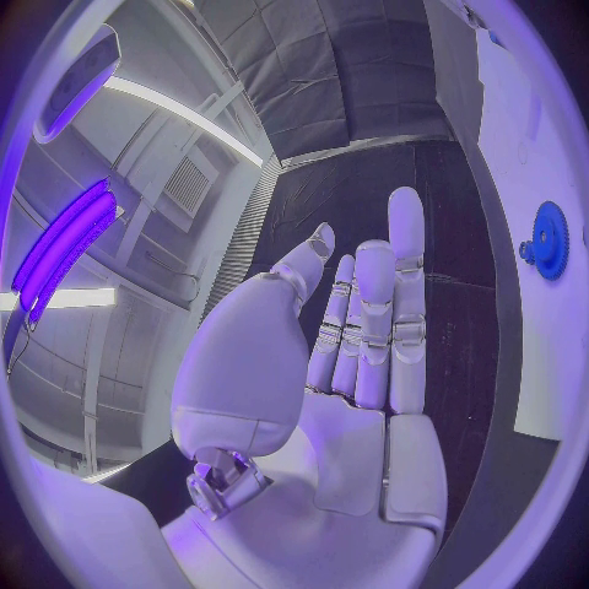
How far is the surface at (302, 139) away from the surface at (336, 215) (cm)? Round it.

54cm

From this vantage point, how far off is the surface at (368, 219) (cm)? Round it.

79cm

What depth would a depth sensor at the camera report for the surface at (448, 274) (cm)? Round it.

57cm

